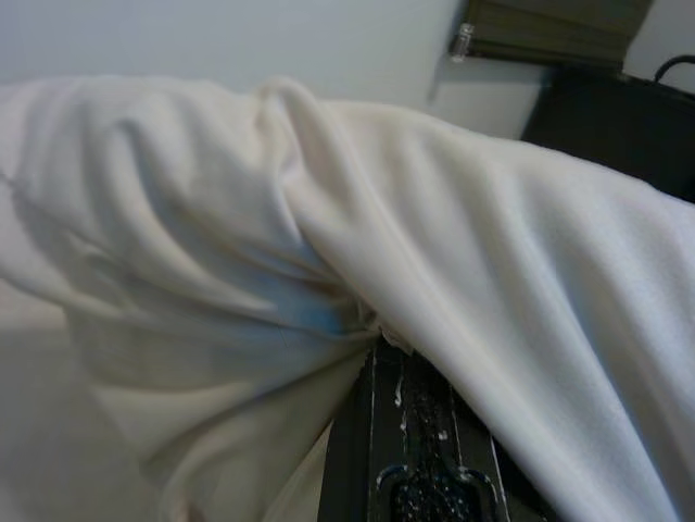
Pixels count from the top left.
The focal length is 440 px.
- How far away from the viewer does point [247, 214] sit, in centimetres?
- about 8.8 cm
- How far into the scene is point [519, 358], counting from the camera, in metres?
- about 0.069 m
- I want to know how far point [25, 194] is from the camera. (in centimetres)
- about 11.4 cm
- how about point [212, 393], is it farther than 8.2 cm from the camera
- yep
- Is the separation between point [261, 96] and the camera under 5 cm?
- nope
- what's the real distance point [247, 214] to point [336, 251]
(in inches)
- about 0.8 in
